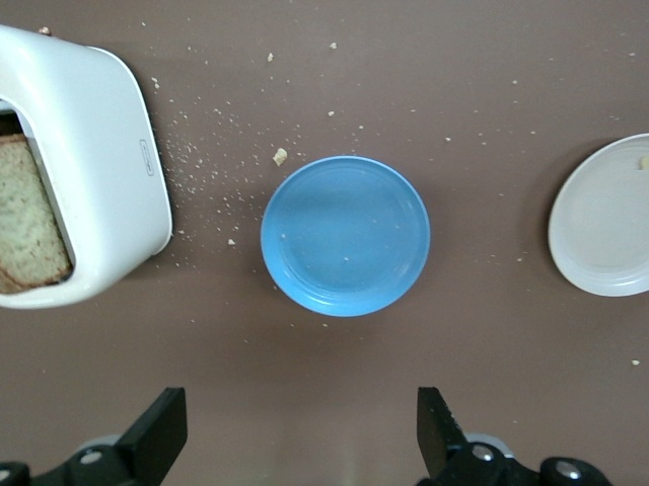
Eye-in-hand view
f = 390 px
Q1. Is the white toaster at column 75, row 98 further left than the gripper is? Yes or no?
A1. Yes.

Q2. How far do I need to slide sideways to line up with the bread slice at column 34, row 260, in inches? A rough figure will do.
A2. Left: 8 inches.

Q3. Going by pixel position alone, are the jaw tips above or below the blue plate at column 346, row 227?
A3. Below.

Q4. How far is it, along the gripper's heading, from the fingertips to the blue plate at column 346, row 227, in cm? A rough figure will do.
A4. 32 centimeters.

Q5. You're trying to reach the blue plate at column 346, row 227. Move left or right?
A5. Right.

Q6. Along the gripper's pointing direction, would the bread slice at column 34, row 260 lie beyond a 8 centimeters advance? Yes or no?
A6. Yes.

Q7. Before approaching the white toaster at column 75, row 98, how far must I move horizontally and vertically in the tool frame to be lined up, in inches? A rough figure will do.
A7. Left: 7 inches, up: 7 inches.

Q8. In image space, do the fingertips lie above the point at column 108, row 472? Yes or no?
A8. Yes.

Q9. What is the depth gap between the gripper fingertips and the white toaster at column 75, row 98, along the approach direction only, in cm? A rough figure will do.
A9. 16 centimeters.

